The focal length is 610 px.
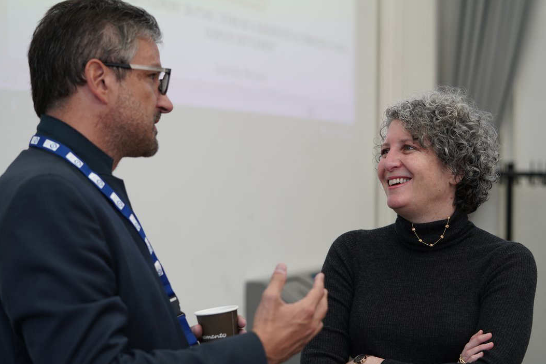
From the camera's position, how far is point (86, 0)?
1269mm

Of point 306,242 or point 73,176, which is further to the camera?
point 306,242

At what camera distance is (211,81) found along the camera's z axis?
3.22 m

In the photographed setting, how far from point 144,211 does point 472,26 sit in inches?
116

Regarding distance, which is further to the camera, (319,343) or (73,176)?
(319,343)

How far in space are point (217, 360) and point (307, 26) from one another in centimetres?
304

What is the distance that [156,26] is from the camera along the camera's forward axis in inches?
54.4

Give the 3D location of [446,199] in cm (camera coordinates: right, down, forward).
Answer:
(52, 5, 180)

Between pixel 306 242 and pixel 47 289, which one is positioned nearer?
pixel 47 289

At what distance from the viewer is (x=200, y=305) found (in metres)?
3.18

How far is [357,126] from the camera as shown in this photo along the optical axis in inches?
164

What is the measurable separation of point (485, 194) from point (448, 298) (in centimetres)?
39

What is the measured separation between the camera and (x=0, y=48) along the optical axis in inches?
94.9

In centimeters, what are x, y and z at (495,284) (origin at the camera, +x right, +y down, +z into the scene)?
(59, 27, 160)

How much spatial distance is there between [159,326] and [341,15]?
3.27 metres

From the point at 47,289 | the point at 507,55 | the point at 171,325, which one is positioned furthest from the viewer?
the point at 507,55

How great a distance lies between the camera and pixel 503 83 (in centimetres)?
442

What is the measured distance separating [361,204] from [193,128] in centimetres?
156

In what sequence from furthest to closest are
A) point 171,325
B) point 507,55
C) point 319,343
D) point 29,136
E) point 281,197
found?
point 507,55, point 281,197, point 29,136, point 319,343, point 171,325

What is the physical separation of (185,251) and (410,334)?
171cm

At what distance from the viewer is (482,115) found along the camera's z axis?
1898 mm

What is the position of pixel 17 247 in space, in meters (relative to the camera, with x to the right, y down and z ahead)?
(-0.41, 0.11, 0.99)

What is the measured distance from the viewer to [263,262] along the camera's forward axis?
139 inches
